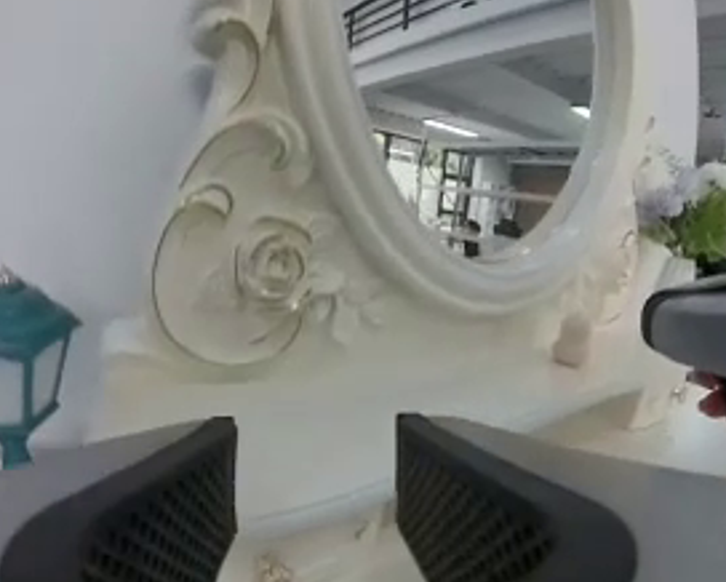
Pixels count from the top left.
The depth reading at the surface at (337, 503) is 209 mm.
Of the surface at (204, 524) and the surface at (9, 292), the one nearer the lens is the surface at (204, 524).
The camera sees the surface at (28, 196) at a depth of 257 mm.
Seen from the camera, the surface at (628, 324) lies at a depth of 603 mm.
